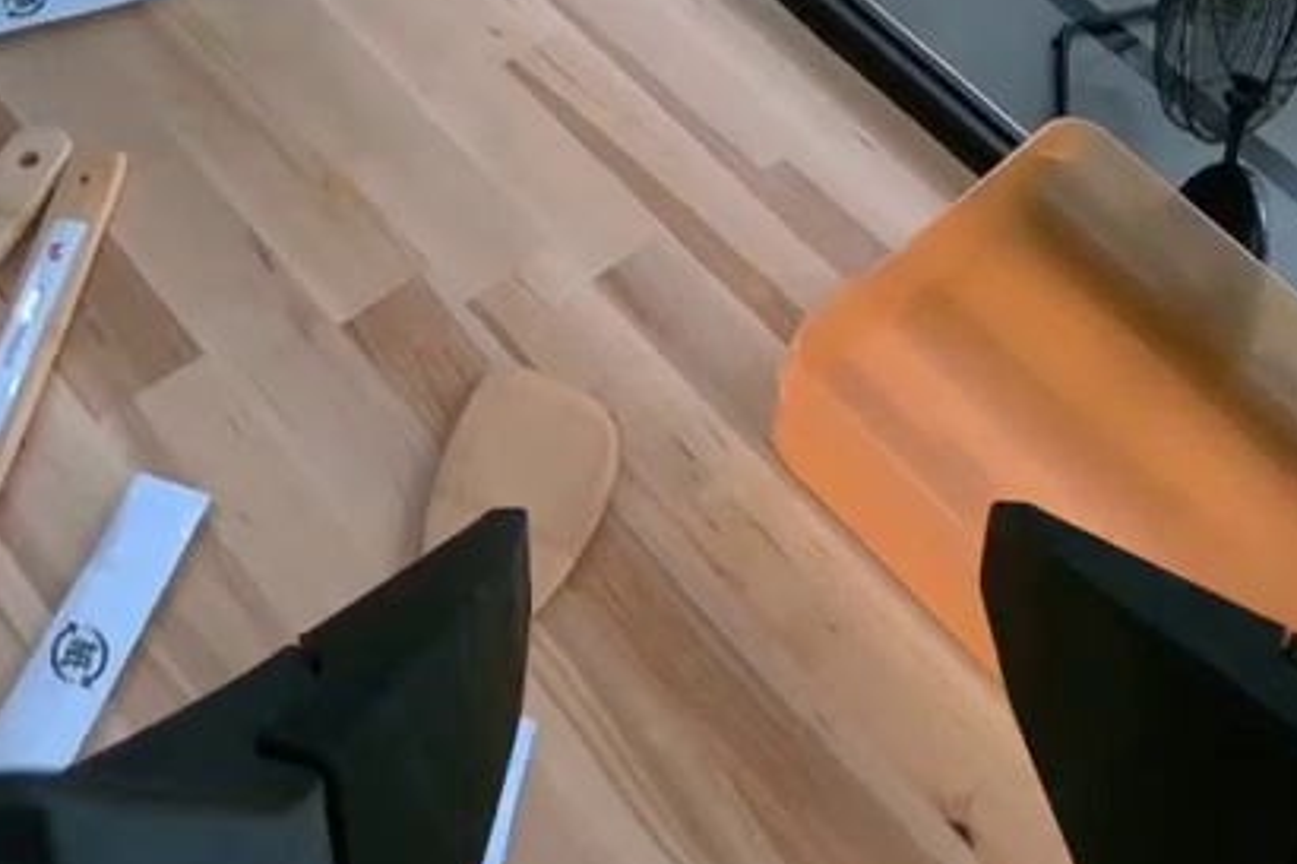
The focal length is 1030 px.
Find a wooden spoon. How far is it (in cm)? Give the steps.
Position in the image: (517, 469)
Opposite edges: (446, 444), (599, 520)
Size in the image = sqrt((599 - 446)^2 + (520 - 444)^2) = 171 px
Physical size ≈ 6.3 cm
Depth = focal length * physical size / size in the image = 1030 * 6.3 / 171 = 37.9 cm
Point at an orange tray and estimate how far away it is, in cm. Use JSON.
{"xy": [1165, 460], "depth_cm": 42.9}
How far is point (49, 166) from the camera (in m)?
0.397
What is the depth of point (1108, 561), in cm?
8.9
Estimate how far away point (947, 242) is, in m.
0.428
